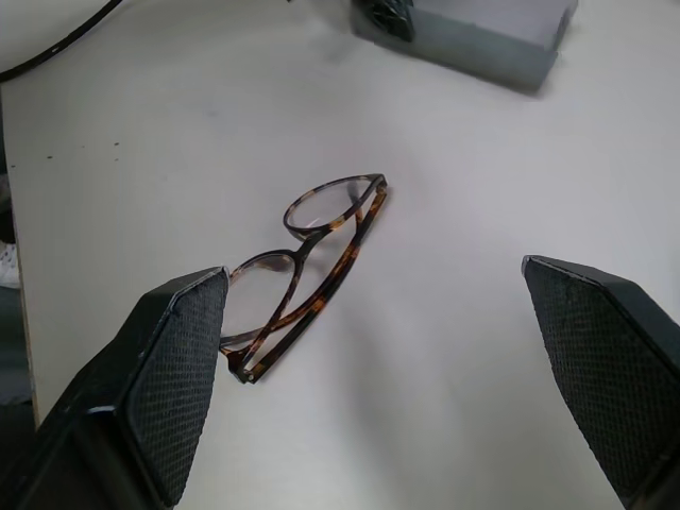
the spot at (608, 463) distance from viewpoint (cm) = 6.9
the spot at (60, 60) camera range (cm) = 29.6
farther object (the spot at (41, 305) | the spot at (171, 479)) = spot at (41, 305)
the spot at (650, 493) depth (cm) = 6.1
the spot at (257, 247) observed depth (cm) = 21.4
